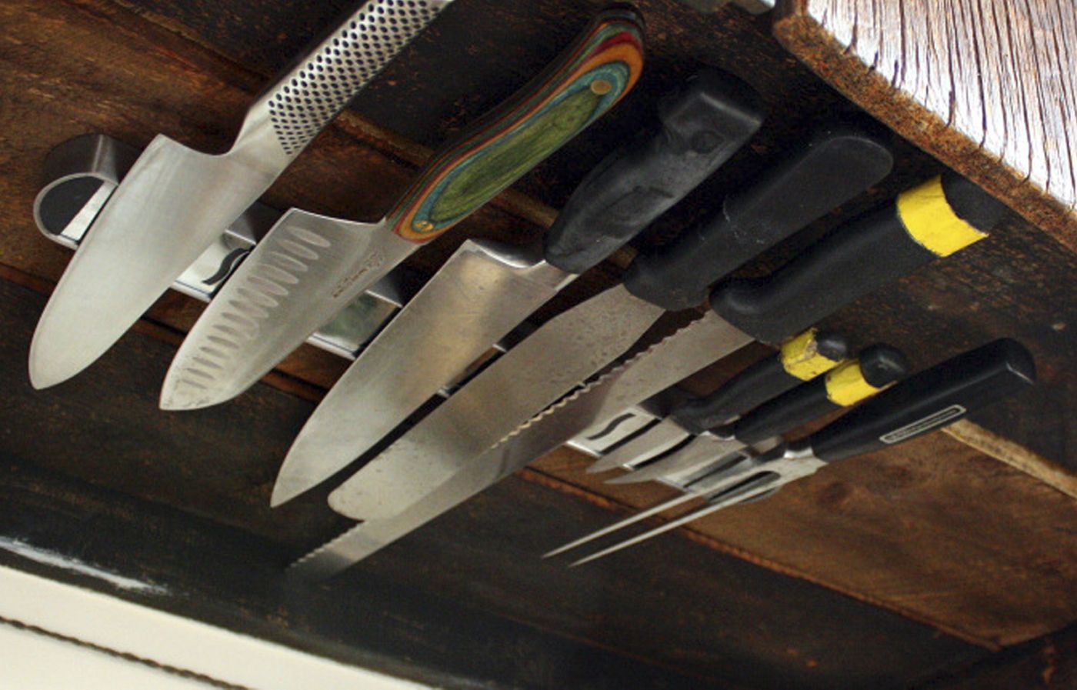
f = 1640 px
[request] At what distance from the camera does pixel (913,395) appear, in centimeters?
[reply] The depth is 72.6 centimetres.
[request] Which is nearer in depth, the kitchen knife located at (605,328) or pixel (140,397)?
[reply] Going with the kitchen knife located at (605,328).
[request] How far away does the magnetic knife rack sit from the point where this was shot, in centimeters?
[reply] Looks like 73.5 centimetres.
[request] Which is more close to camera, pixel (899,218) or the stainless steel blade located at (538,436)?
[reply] That would be pixel (899,218).
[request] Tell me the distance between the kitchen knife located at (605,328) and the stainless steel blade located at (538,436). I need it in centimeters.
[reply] That's roughly 10.2 centimetres.
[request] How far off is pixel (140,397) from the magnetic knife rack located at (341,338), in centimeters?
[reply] Somewhere around 14.9 centimetres.
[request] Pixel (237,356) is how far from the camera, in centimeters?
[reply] 69.8 centimetres or so.
